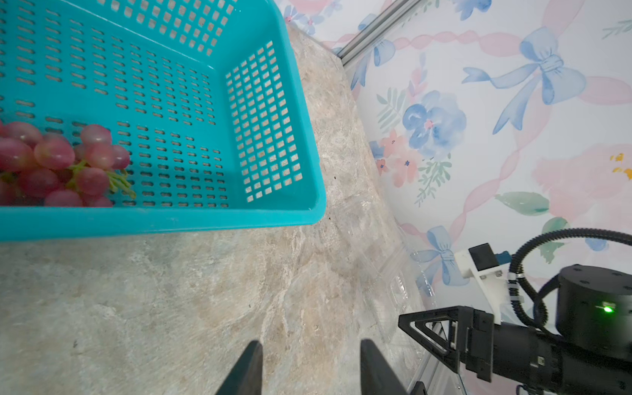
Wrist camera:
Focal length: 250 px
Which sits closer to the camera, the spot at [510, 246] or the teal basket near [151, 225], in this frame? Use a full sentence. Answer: Looking at the spot at [510, 246] and the teal basket near [151, 225], what sits nearer the lens is the teal basket near [151, 225].
